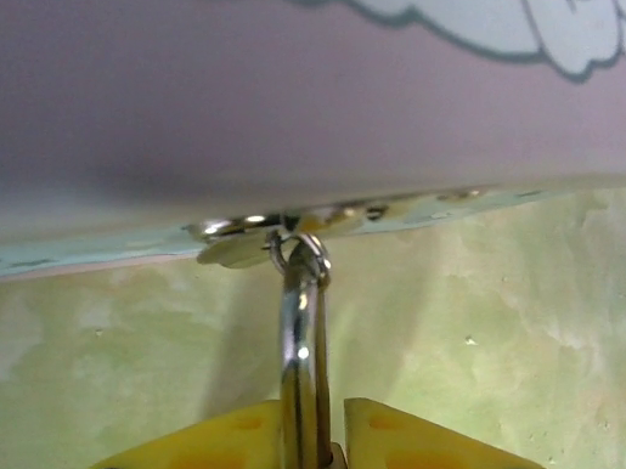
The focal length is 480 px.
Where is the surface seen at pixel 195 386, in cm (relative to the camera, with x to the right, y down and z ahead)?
(-2.3, 3.0, 9.3)

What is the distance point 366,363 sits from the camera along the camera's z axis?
118 millimetres

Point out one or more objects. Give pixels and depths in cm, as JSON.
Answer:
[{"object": "padlock", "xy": [304, 342], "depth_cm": 6.9}]

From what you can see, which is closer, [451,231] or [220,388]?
[220,388]

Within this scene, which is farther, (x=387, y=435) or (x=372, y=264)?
(x=372, y=264)

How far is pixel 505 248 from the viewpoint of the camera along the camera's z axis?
157 mm

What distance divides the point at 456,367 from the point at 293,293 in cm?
8.4

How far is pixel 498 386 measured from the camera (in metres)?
0.14

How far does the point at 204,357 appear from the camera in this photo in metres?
0.10

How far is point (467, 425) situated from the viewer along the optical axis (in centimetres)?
13.4

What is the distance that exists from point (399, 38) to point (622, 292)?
0.695ft

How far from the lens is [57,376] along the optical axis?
0.08m

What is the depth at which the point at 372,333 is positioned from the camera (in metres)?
0.12

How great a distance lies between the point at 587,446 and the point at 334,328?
0.389 feet

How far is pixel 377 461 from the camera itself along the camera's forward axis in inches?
2.59

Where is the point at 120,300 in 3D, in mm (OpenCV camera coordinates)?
(-36, 12, 88)

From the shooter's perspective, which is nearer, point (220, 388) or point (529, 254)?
point (220, 388)

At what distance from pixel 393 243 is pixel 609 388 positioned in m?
0.12
